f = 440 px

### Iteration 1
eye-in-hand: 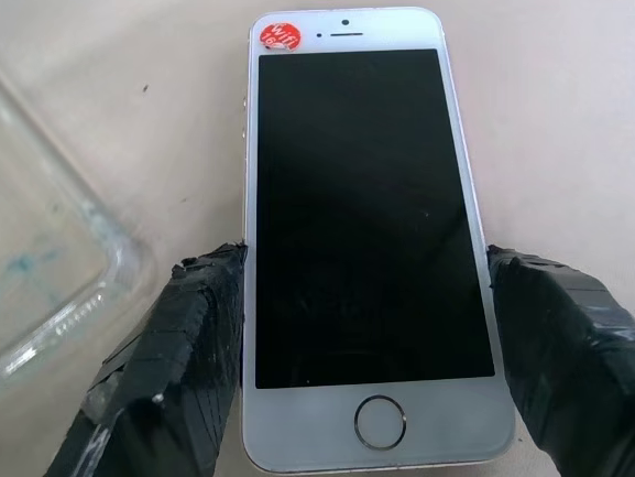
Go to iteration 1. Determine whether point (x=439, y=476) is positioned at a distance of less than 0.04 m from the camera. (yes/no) No

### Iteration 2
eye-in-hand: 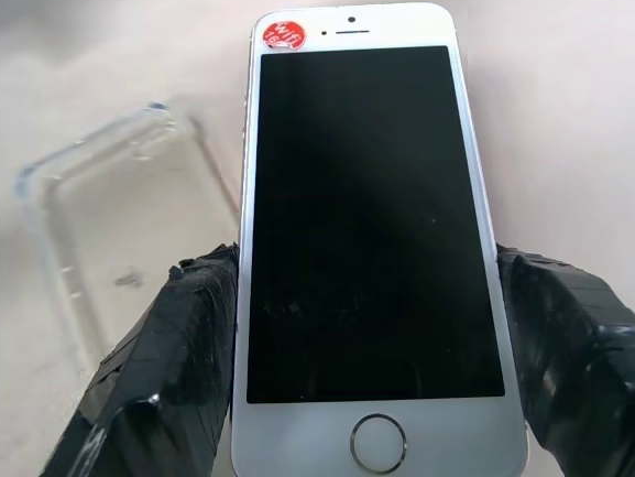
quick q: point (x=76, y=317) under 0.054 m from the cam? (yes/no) No
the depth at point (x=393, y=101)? Somewhere near 0.109 m.
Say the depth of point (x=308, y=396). Around 0.083 m.
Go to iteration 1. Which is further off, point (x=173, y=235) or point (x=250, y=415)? Point (x=173, y=235), it's more distant.
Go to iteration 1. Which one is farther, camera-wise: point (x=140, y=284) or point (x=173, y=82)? Point (x=173, y=82).
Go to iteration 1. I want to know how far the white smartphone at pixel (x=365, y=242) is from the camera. 0.097 m, roughly.
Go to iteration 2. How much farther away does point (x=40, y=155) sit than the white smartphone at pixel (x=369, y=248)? Point (x=40, y=155) sits 0.059 m further back.
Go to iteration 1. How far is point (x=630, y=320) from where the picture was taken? Maybe 0.063 m.
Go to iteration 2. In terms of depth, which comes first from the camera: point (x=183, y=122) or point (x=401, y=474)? Point (x=401, y=474) is closest.
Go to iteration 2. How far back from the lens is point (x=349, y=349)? Somewhere near 0.086 m.
